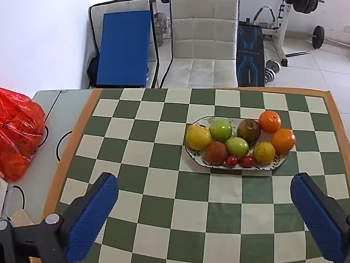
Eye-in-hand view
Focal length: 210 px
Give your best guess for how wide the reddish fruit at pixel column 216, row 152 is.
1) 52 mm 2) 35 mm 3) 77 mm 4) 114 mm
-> 1) 52 mm
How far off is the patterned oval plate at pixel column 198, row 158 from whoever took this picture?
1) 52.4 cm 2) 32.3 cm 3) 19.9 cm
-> 1) 52.4 cm
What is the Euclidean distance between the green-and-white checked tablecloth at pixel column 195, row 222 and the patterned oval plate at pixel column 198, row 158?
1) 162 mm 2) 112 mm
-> 1) 162 mm
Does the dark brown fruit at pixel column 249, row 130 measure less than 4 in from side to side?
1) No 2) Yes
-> 2) Yes
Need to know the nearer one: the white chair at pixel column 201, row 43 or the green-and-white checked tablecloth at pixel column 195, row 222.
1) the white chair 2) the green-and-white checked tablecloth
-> 2) the green-and-white checked tablecloth
